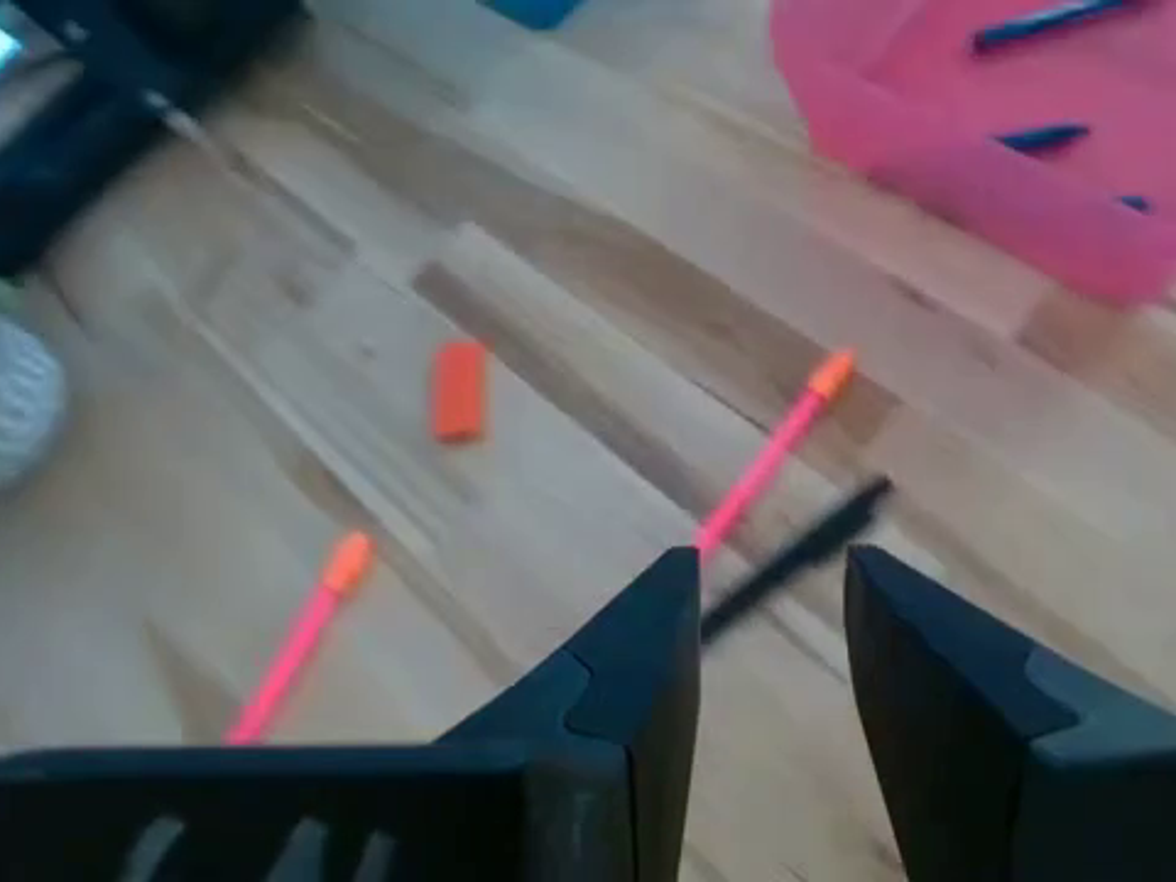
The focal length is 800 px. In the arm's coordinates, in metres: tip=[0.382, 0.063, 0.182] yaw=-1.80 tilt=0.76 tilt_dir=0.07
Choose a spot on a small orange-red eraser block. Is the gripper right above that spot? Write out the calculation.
Small orange-red eraser block: pixel (459, 358)
Going straight down, the gripper lands at: (886, 682)
Error right in the picture ≈ -0.181 m
Error up in the picture ≈ 0.145 m
Picture right, in the arm's axes = (cos(yaw), sin(yaw)) = (cos(-1.80), sin(-1.80)) = (-0.227, -0.974)
Picture up, in the arm's axes = (-sin(yaw), cos(yaw)) = (0.974, -0.227)
Move = error right × picture right + error up × picture up = -0.181 × (-0.227, -0.974) + 0.145 × (0.974, -0.227) = (0.182, 0.143) m
Goal = tip + move = (0.382, 0.063) + (0.182, 0.143) = (0.564, 0.206) m
Length of the move = √(0.182² + 0.143²) = 0.231 m
Lined up (within 0.02 m)? 0.231 ≥ 0.02, so no
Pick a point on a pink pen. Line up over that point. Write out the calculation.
Pink pen: pixel (824, 383)
Going straight down, the gripper lands at: (886, 682)
Error right in the picture ≈ -0.015 m
Error up in the picture ≈ 0.114 m
Picture right, in the arm's axes = (cos(yaw), sin(yaw)) = (cos(-1.80), sin(-1.80)) = (-0.227, -0.974)
Picture up, in the arm's axes = (-sin(yaw), cos(yaw)) = (0.974, -0.227)
Move = error right × picture right + error up × picture up = -0.015 × (-0.227, -0.974) + 0.114 × (0.974, -0.227) = (0.114, -0.011) m
Goal = tip + move = (0.382, 0.063) + (0.114, -0.011) = (0.496, 0.052) m
Length of the move = √(0.114² + (-0.011)²) = 0.115 m
Lined up before the move (within 0.02 m)? 0.115 ≥ 0.02, so no
